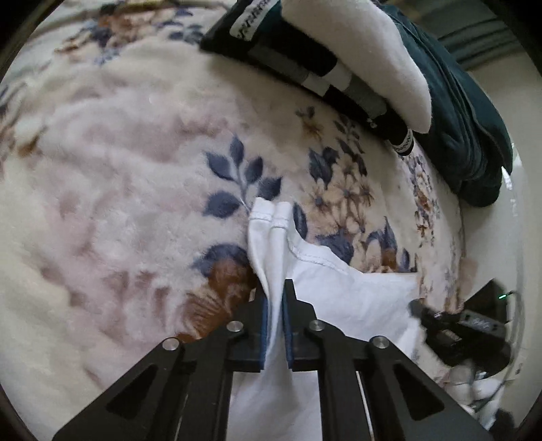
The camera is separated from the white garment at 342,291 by 6 in.
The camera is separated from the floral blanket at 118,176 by 4 in.
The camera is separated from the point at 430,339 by 6 in.
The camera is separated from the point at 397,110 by 8 in.
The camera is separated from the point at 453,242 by 17 in.
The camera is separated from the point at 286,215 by 6 in.
